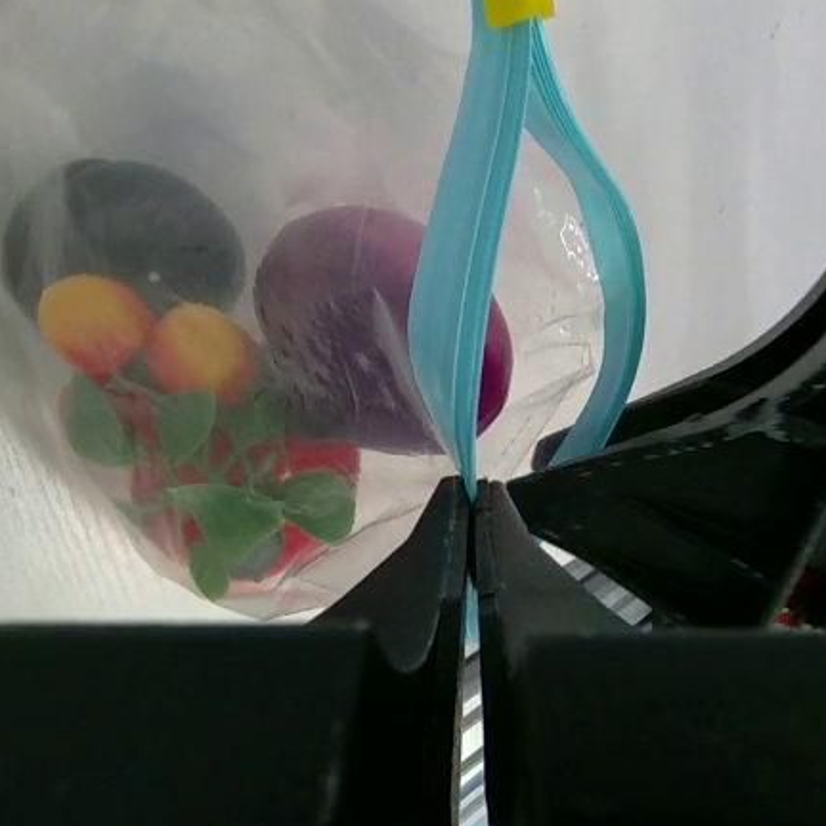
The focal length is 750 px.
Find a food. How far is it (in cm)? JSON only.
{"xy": [129, 222], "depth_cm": 24.9}
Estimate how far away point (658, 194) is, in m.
0.45
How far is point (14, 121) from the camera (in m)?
0.22
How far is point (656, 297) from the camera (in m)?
0.47
